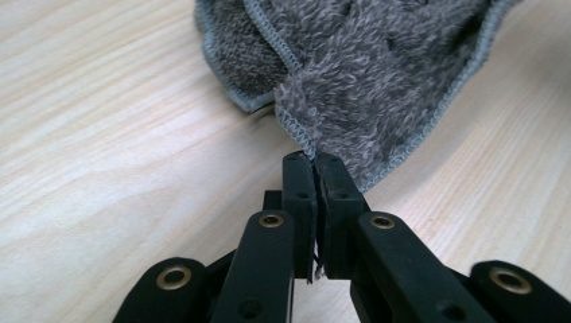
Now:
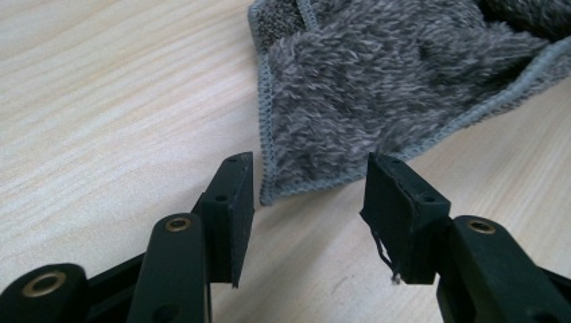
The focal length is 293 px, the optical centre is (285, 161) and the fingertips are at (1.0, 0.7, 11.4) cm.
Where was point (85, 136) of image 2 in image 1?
[28, 146]
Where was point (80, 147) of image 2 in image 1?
[22, 158]
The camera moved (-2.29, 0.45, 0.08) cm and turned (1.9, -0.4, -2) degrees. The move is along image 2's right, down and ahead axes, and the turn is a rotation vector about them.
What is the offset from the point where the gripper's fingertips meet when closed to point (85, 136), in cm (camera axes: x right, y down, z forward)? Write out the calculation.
In image 1: (28, 146)
Lens distortion: small
Corrected for the turn = (28, 146) rotated by (-1.9, 0.4, 2) degrees = (33, 147)
Shift in x = 33 − 85 = -52 px
Pixels from centre = 33 − 285 = -252 px
Depth = (focal length × move right − pixels from centre × move ahead) ÷ shift = (293 × (-2.29) − (-252) × 0.08) ÷ (-52) = (-670.97 − (-20.16)) ÷ (-52) = -650.81 ÷ (-52) = 12.5 cm
Right of the camera = (x − centre x) × depth ÷ focal length = (85 − 285) × 12.5 ÷ 293 = -8.5 cm
Down from the camera = (y − centre y) × depth ÷ focal length = (136 − 161) × 12.5 ÷ 293 = -1.1 cm
From the fingertips = (right, down, depth) − fingertips = (-8.5, -1.1, 12.5) − (1.0, 0.7, 11.4) = (-9.5, -1.8, 1.1) cm
Between the fingers? no
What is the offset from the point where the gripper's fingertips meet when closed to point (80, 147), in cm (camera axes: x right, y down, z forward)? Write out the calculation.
In image 1: (22, 158)
Lens distortion: small
Corrected for the turn = (22, 158) rotated by (-1.9, 0.4, 2) degrees = (26, 159)
Shift in x = 26 − 80 = -54 px
Pixels from centre = 26 − 285 = -259 px
Depth = (focal length × move right − pixels from centre × move ahead) ÷ shift = (293 × (-2.29) − (-259) × 0.08) ÷ (-54) = (-670.97 − (-20.72)) ÷ (-54) = -650.25 ÷ (-54) = 12.0 cm
Right of the camera = (x − centre x) × depth ÷ focal length = (80 − 285) × 12.0 ÷ 293 = -8.4 cm
Down from the camera = (y − centre y) × depth ÷ focal length = (147 − 161) × 12.0 ÷ 293 = -0.6 cm
From the fingertips = (right, down, depth) − fingertips = (-8.4, -0.6, 12.0) − (1.0, 0.7, 11.4) = (-9.4, -1.3, 0.6) cm
Between the fingers? no
